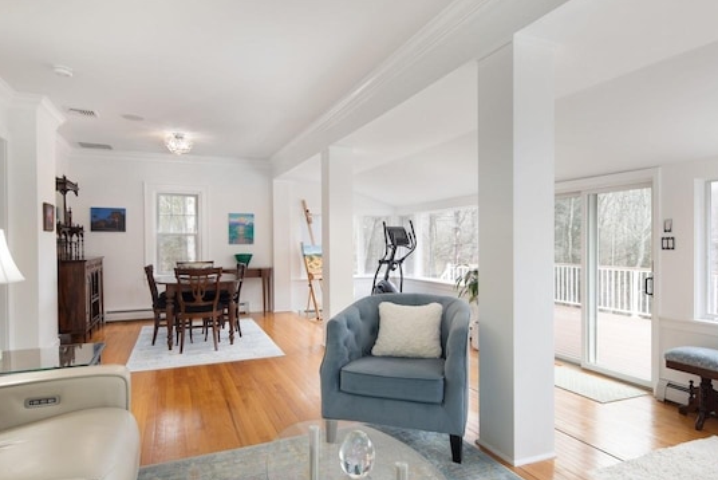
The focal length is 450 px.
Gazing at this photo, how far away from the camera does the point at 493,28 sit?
2491 mm

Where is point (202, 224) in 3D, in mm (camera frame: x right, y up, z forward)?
(-2575, 247, 7368)

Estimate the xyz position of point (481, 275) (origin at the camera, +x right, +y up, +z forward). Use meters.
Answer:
(0.71, -0.21, 2.62)

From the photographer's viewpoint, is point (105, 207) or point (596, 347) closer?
point (596, 347)

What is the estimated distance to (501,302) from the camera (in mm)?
2452

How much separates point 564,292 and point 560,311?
22cm

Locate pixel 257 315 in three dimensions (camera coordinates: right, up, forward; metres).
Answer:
(-1.66, -1.25, 7.30)

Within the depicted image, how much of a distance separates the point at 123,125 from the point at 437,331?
4532 mm

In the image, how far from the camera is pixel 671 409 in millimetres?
3374

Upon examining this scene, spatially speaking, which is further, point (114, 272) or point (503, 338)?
point (114, 272)

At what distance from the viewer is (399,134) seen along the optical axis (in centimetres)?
428

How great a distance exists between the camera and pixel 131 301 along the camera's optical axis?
692cm

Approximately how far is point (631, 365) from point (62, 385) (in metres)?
4.43

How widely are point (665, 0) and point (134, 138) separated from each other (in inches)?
231

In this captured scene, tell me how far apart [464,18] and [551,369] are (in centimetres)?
206

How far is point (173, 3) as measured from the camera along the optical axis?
265 cm

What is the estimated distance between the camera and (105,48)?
326 cm

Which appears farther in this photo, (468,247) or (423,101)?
(468,247)

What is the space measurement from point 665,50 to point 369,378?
7.84ft

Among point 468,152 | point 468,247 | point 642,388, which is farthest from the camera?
point 468,247

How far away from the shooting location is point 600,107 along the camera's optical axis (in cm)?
328

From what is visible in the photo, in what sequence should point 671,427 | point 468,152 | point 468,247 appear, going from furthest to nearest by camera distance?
1. point 468,247
2. point 468,152
3. point 671,427

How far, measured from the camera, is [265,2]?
2.65 m
